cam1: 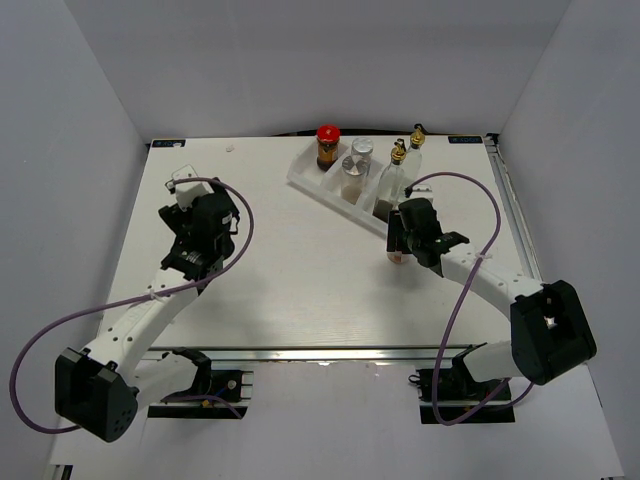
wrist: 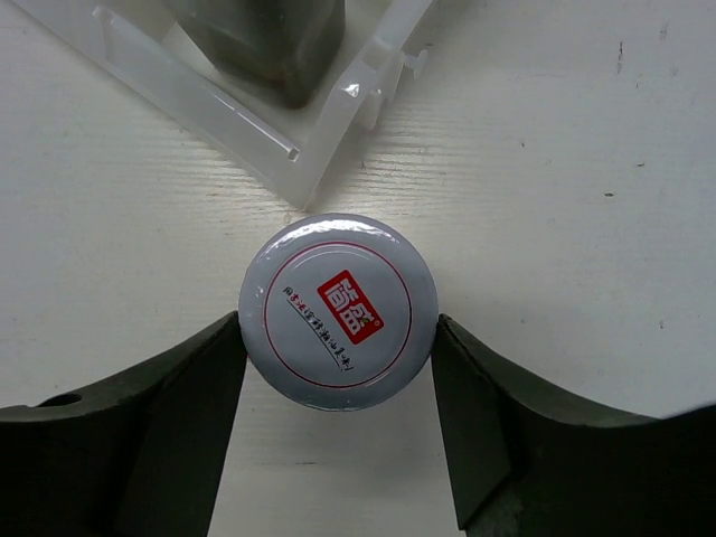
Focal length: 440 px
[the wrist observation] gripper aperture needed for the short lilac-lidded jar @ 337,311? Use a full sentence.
The real-world width of the short lilac-lidded jar @ 337,311 is close to 6.0 cm.
